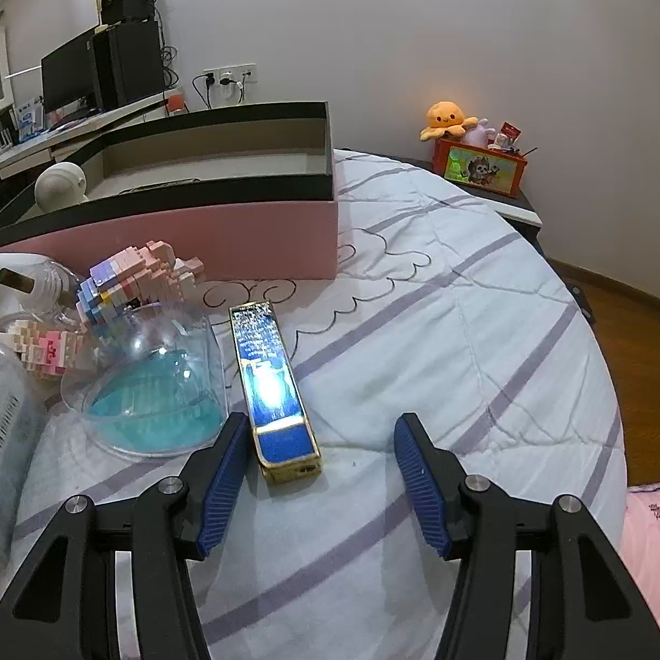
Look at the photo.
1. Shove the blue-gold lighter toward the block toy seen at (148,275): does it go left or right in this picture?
left
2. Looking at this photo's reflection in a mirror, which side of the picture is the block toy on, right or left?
right
